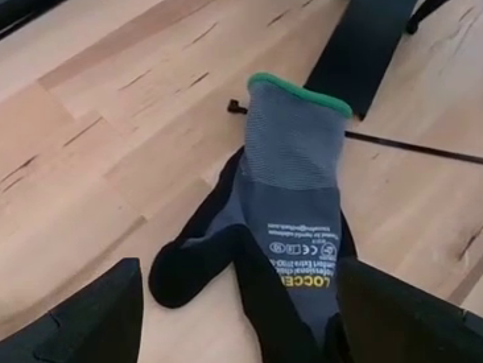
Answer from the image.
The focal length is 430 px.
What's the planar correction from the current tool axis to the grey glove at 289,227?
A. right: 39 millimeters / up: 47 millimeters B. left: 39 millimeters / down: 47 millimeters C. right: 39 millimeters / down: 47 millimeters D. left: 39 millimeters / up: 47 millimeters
C
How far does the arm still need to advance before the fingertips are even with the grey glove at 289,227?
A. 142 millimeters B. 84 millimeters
A
